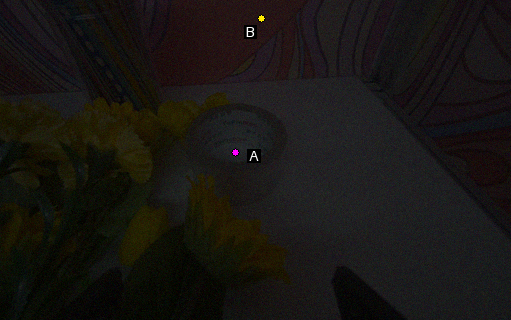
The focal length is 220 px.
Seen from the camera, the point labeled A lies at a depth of 10 in.
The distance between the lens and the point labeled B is 14 in.
